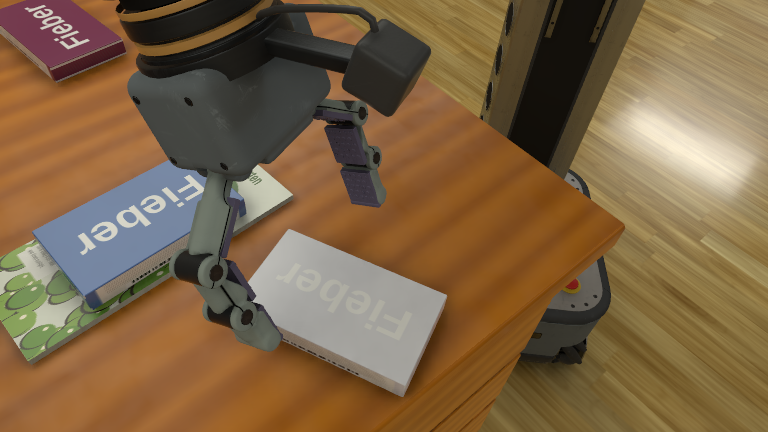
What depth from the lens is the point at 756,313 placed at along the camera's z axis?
1466 millimetres

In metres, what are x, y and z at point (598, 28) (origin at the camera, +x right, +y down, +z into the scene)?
(0.365, -0.319, 0.955)

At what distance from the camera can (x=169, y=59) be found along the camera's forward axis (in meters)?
0.22

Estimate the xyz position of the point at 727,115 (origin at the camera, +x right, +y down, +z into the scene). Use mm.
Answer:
(1239, -363, 2022)

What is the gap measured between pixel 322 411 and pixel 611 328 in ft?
4.09

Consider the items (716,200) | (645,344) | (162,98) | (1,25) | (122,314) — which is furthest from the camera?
(716,200)

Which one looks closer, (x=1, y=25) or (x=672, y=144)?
(x=1, y=25)

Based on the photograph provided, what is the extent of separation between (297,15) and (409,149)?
235 mm

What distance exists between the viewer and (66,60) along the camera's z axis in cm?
49.9

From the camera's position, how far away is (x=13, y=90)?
0.49 m

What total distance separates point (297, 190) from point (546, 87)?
2.478ft

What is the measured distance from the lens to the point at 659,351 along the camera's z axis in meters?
1.37

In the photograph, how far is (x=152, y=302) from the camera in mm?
366

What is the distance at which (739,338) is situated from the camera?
4.633 feet

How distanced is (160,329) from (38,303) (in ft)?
0.26

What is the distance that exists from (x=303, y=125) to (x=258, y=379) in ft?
0.53

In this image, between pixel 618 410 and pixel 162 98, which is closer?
pixel 162 98

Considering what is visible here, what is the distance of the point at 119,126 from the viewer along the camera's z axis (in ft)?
1.55

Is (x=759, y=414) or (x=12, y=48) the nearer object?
(x=12, y=48)

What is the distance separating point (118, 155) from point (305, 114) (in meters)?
0.25

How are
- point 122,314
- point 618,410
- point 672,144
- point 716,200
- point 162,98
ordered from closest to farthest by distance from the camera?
point 162,98, point 122,314, point 618,410, point 716,200, point 672,144

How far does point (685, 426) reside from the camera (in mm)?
1252

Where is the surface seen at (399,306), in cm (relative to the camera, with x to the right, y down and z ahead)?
(1.0, 5.8, 35.8)
